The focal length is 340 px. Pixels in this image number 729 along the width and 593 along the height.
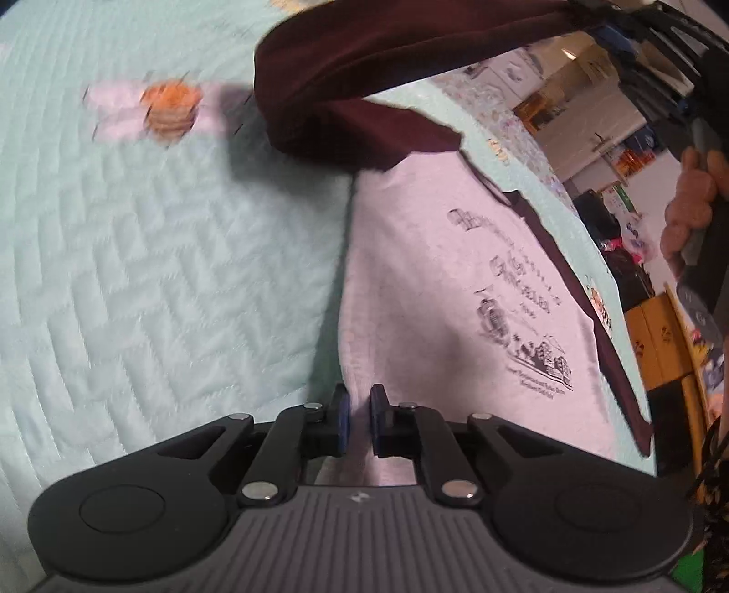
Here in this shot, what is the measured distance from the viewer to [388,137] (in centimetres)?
30.0

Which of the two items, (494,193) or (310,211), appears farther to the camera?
(494,193)

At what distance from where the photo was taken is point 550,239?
20.50 inches

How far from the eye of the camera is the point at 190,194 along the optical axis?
0.568 feet

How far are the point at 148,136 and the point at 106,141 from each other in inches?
1.20

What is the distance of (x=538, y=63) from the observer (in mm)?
1684

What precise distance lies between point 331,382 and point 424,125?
358 mm

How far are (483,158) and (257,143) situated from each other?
19.26 inches

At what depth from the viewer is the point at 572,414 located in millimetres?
312

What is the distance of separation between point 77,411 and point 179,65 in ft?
0.964

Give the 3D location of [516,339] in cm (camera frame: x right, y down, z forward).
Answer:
(14.8, 2.8, 29.6)

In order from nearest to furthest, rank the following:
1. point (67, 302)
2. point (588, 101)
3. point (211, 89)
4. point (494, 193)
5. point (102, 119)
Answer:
1. point (67, 302)
2. point (102, 119)
3. point (211, 89)
4. point (494, 193)
5. point (588, 101)

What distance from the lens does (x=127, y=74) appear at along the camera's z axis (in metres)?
0.178

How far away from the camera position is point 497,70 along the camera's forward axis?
1.712 meters

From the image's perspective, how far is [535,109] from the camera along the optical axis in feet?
11.178

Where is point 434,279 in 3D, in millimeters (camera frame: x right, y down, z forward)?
(57, -23, 252)

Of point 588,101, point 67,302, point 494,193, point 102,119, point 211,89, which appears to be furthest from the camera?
point 588,101

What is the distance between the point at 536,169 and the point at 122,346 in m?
1.122

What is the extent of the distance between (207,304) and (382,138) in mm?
224

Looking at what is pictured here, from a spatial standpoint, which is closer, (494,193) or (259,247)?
(259,247)

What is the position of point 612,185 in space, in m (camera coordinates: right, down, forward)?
(1.764, -0.866, 1.768)

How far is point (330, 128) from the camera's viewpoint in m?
0.257
